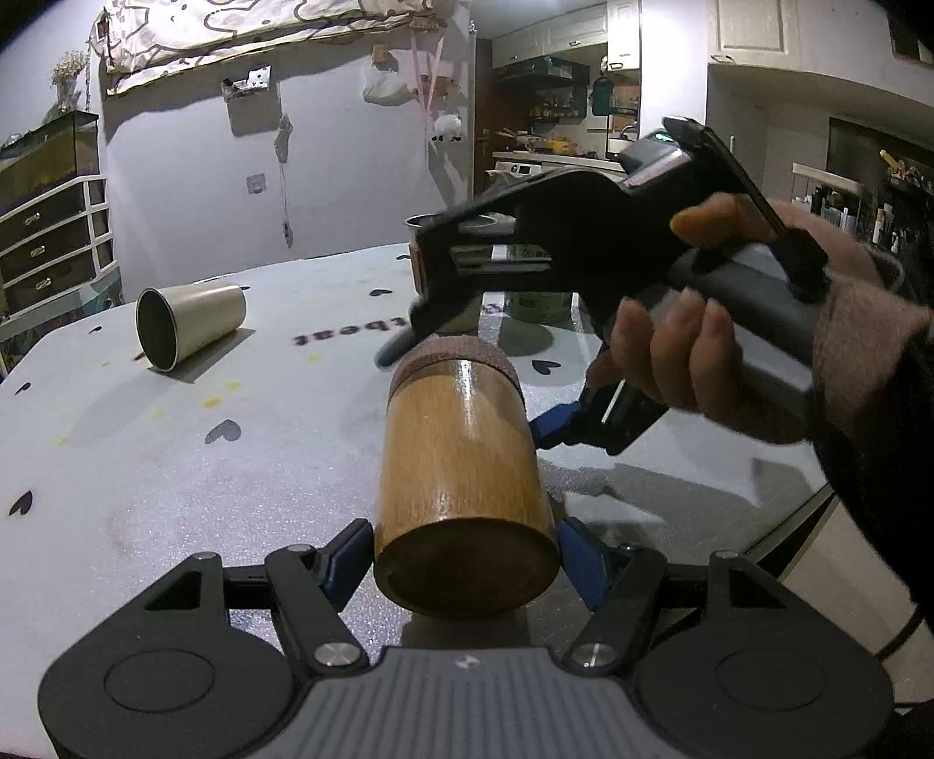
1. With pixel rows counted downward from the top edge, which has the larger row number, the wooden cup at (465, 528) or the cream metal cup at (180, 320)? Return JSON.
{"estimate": "the wooden cup"}
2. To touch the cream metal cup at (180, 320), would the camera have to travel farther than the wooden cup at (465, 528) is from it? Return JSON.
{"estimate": "yes"}
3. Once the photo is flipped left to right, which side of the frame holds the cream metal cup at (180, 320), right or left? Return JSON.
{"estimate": "right"}
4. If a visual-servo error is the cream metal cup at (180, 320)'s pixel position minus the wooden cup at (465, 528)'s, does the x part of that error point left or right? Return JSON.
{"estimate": "left"}
